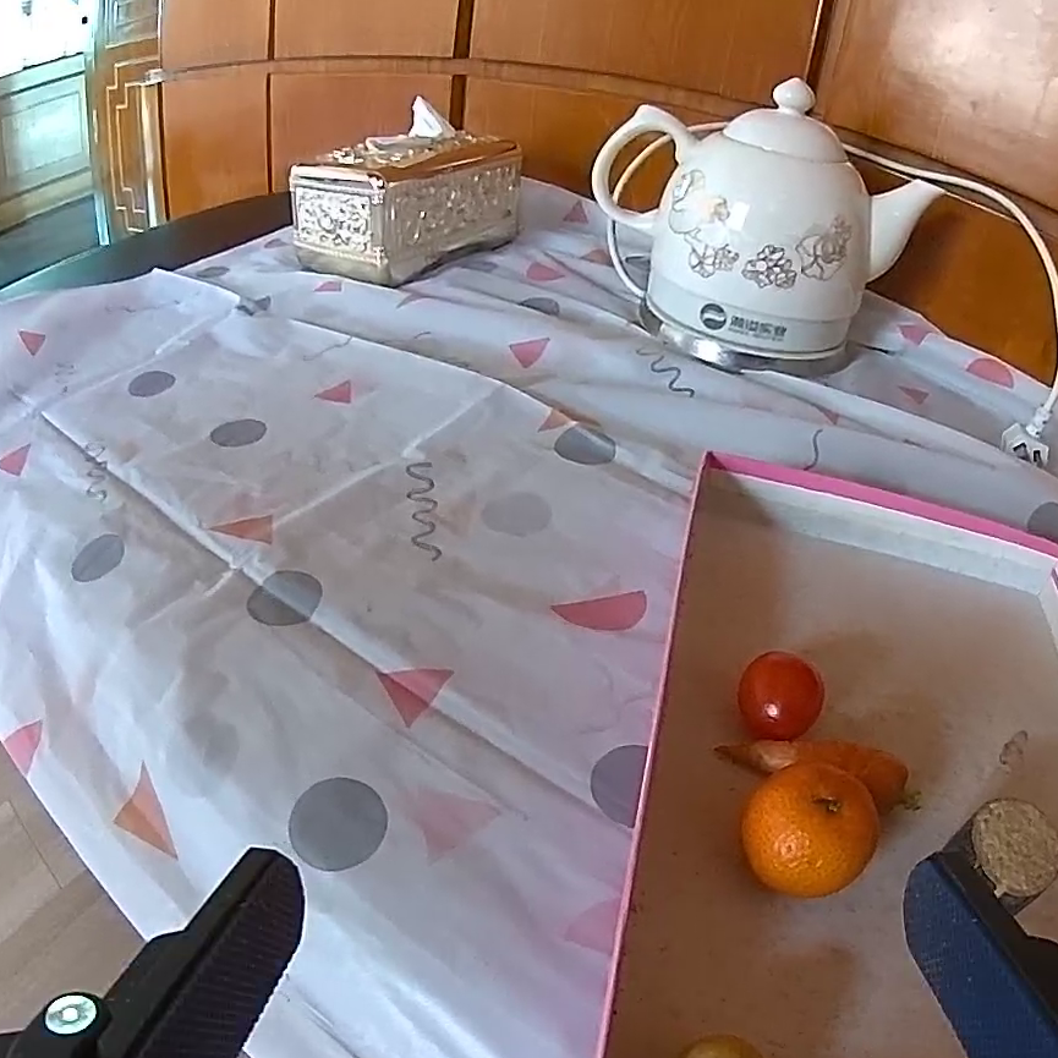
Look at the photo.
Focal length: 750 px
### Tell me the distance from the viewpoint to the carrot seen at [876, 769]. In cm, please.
22.4

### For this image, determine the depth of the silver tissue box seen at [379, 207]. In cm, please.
46.8

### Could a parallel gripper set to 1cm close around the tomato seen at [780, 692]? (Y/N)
N

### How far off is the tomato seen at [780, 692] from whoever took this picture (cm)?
24.1

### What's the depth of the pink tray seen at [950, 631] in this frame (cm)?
30.5

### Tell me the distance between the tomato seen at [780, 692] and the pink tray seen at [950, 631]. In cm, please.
11.6

